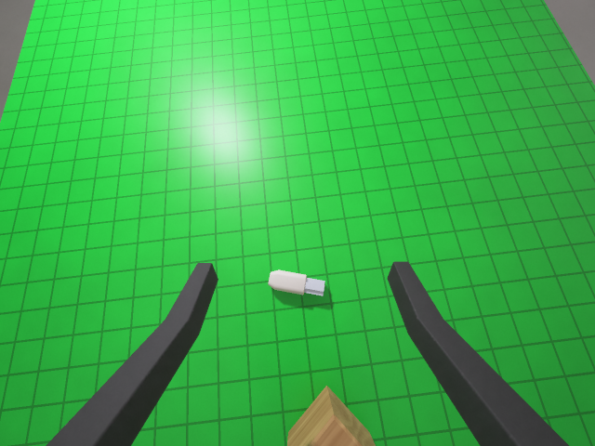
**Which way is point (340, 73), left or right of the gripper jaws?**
Relative to my fingers, point (340, 73) is on my right.

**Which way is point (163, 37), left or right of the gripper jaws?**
Relative to my fingers, point (163, 37) is on my left.

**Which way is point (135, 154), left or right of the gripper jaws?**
Relative to my fingers, point (135, 154) is on my left.

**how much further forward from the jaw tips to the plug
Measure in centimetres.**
Depth-wise, along the approach, the plug lies in front of the fingers by 4.7cm.

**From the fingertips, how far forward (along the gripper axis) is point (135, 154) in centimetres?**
The along-axis distance from the fingertips to point (135, 154) works out to 15.5cm.

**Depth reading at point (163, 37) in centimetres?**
By my estimate, point (163, 37) is 26.3cm from the camera.

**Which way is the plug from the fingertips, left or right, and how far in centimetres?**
Measured left/right from the fingertips, the plug sits 0.3cm left.

